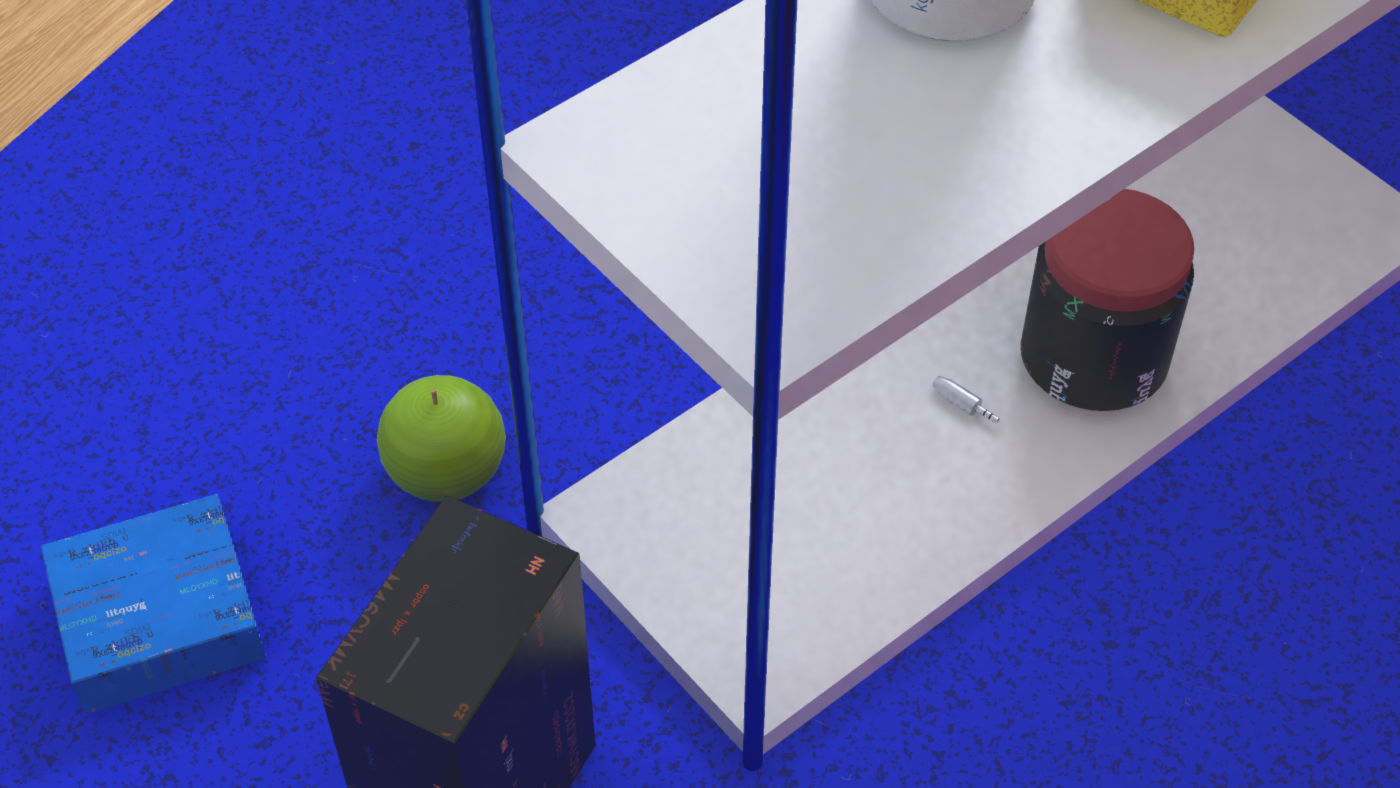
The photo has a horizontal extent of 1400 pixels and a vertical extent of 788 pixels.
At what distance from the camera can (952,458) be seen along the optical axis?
1084 mm

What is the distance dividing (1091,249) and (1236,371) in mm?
131

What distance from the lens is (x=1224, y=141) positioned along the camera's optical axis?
1.221 m

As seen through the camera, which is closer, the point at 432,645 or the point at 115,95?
the point at 432,645

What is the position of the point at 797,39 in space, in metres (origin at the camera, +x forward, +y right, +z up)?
(0.894, 0.041, 0.149)

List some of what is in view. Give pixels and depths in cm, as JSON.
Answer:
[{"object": "plug", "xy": [962, 397], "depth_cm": 109.6}]

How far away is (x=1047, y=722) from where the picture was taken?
3.319 feet

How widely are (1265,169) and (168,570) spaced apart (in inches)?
25.17

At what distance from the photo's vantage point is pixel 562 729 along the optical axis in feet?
3.098

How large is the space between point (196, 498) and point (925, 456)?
373 millimetres

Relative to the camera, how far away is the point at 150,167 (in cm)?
123.4

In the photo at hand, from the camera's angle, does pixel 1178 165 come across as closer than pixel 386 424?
No

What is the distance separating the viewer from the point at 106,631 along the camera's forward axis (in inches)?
39.67

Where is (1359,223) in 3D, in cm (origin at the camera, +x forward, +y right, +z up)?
(118.2, 36.5, 9.4)

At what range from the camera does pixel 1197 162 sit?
1210 millimetres

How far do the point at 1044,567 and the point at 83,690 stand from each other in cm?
46.8

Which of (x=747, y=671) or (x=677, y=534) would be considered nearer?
(x=747, y=671)

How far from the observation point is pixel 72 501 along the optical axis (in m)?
1.090
